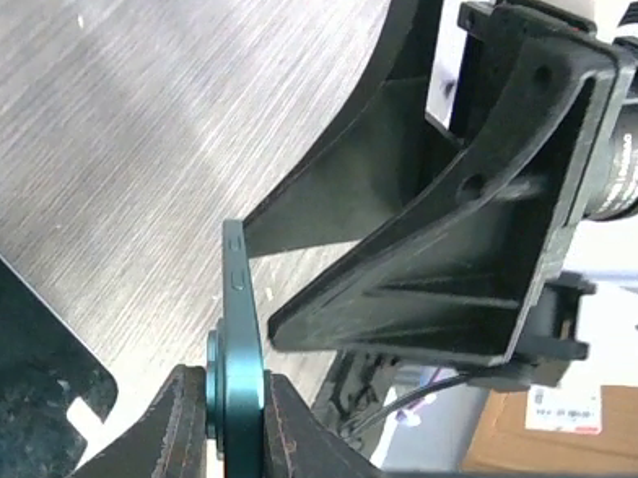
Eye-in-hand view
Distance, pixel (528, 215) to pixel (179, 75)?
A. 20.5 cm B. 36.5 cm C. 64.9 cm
A
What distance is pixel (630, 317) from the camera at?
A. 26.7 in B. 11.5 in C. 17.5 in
C
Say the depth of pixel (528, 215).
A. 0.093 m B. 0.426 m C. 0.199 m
C
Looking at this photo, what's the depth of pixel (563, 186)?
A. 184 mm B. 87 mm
A
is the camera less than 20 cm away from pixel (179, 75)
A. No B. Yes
A
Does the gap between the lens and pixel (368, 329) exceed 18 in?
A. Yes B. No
B
